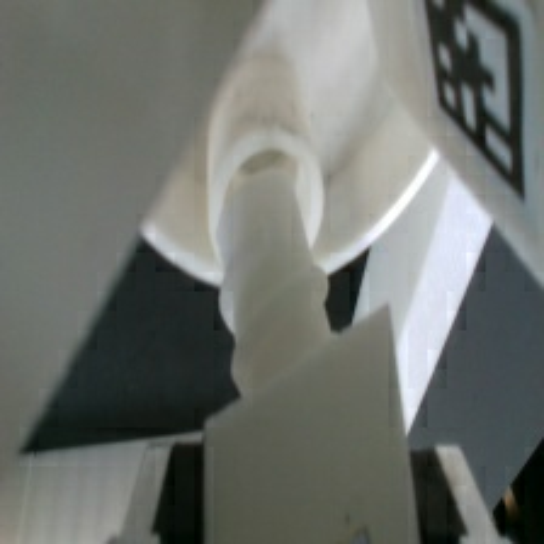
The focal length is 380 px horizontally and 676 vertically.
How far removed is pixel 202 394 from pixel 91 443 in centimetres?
5.7

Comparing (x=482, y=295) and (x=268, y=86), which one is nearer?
(x=268, y=86)

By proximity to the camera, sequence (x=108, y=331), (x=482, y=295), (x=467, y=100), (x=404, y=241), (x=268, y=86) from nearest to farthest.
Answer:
(x=467, y=100) → (x=268, y=86) → (x=404, y=241) → (x=108, y=331) → (x=482, y=295)

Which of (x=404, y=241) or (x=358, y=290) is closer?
(x=404, y=241)

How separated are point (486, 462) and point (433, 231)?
0.687ft

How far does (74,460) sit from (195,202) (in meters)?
0.119

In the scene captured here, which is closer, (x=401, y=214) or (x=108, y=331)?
(x=401, y=214)

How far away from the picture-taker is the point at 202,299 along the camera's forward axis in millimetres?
163

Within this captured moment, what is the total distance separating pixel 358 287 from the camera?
0.175m

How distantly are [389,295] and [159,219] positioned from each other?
89mm

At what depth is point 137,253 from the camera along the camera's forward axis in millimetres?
147

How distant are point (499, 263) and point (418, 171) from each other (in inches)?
4.00

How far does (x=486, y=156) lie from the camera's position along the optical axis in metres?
0.065

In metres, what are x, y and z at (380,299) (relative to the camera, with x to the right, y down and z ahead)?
(0.043, 0.007, 0.158)

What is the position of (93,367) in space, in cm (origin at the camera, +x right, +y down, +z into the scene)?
(-8.0, 2.5, 16.9)

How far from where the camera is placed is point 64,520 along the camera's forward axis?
175 millimetres

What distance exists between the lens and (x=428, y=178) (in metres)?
0.124

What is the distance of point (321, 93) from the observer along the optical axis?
11.8 cm

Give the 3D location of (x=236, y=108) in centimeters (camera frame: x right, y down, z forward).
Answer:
(-1.1, -2.4, 10.3)

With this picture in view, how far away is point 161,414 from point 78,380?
39mm

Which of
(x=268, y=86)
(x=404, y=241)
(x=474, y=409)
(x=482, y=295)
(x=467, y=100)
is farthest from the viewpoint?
(x=474, y=409)

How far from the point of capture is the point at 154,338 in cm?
16.8

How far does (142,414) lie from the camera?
18.9 cm
